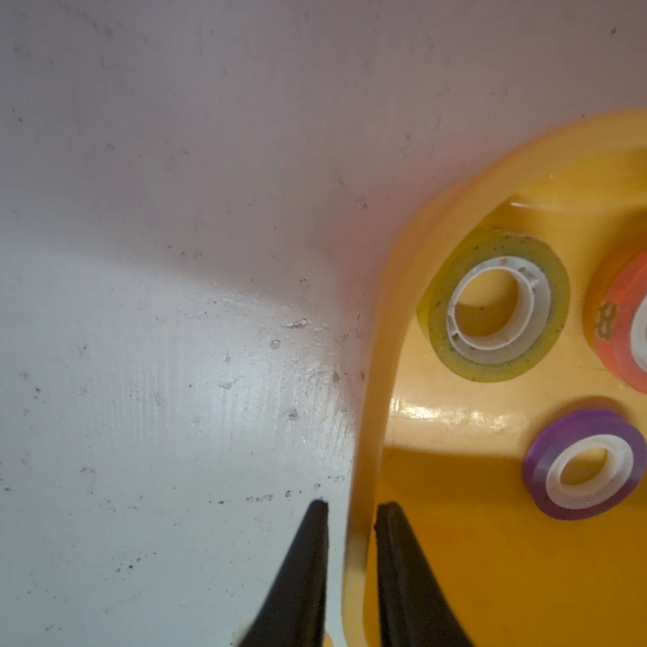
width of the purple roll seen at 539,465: 2.1 inches
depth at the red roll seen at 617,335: 5.2 inches
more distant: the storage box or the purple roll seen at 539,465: the purple roll
